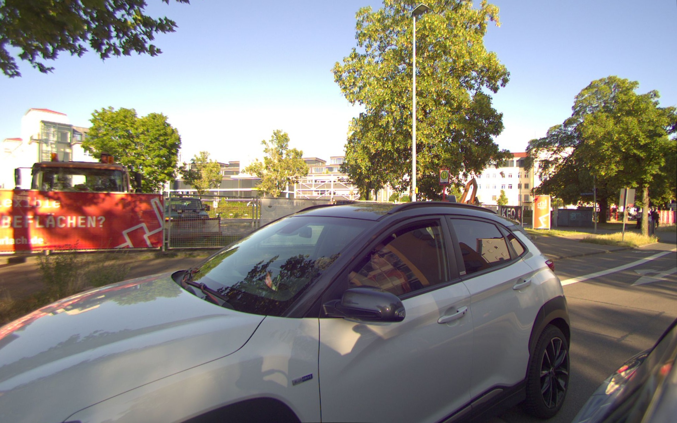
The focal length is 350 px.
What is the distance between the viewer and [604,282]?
786cm

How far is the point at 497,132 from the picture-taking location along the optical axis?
15.2m

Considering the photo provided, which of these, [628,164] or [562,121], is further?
[562,121]

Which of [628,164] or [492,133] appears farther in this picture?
[628,164]

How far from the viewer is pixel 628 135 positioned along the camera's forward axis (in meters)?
20.8

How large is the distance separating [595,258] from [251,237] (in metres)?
13.6

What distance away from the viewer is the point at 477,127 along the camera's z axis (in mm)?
16881

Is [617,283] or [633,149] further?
[633,149]

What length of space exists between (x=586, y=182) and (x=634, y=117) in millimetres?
17247

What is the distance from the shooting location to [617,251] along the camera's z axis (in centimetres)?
1499

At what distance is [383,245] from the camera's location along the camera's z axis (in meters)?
3.71

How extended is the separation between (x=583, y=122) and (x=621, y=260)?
15.1m

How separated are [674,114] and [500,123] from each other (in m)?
12.6

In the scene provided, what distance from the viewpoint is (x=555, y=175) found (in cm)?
3828

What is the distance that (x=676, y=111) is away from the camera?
21.4m

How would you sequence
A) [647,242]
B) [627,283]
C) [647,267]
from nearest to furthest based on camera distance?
[627,283] → [647,267] → [647,242]

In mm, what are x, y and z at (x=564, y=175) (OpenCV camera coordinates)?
(24579, -3320, 37328)

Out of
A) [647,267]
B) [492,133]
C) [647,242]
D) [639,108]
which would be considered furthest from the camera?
[639,108]

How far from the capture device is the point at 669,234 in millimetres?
25235

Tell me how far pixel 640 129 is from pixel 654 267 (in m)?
13.4

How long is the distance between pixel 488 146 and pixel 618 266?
730cm

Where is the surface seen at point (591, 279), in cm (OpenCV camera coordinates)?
(608, 163, 827)

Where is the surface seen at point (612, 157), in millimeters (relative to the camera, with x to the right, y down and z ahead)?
(17945, -3118, 22578)
